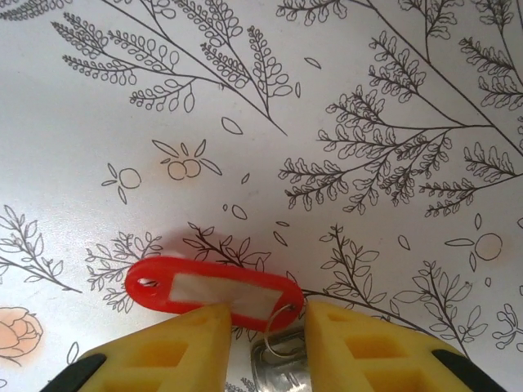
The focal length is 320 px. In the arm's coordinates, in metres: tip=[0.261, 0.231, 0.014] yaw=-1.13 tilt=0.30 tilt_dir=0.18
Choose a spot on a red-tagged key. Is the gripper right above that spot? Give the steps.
Red-tagged key: at (279, 369)
Going straight down, the gripper lands at: (267, 317)
Gap right in the picture ≈ 0.003 m
Gap up in the picture ≈ -0.019 m
Picture right, in the arm's axes = (cos(yaw), sin(yaw)) = (cos(-1.13), sin(-1.13)) = (0.427, -0.904)
Picture up, in the arm's axes = (-sin(yaw), cos(yaw)) = (0.904, 0.427)
Move = gap right * picture right + gap up * picture up = 0.003 * (0.427, -0.904) + (-0.019) * (0.904, 0.427) = (-0.016, -0.011) m
Target = tip + move = (0.261, 0.231) + (-0.016, -0.011) = (0.245, 0.220) m
Length of the move = sqrt((-0.016)^2 + (-0.011)^2) = 0.019 m
Lined up (within 0.02 m)? 0.019 < 0.02, so yes
